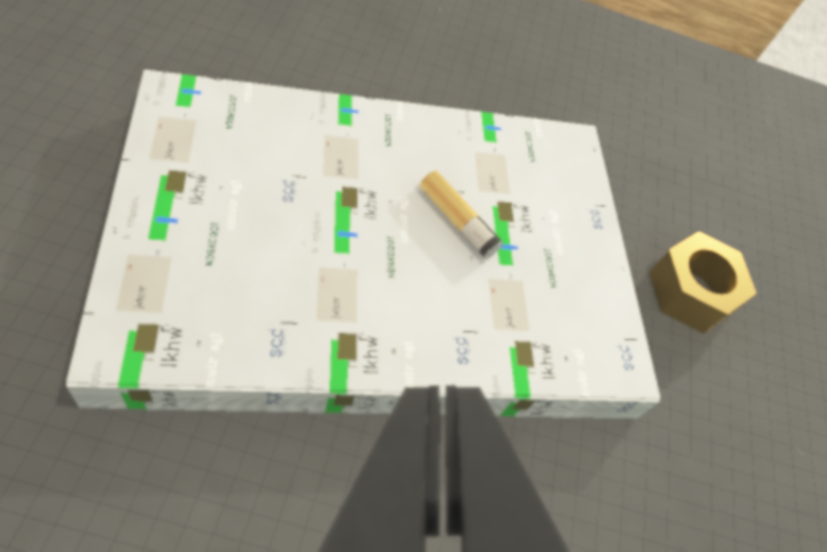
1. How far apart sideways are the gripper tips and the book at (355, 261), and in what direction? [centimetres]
Roughly 3.5 centimetres to the left.
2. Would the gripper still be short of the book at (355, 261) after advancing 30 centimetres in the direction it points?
No.
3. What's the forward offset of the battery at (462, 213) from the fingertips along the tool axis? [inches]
6.6 inches in the pointing direction.
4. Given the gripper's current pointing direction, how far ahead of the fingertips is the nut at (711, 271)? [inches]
The nut at (711, 271) is 8.0 inches ahead.
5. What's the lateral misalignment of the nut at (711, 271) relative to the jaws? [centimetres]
From here, 13.2 centimetres to the right.
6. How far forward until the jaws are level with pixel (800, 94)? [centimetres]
Looks like 34.1 centimetres.
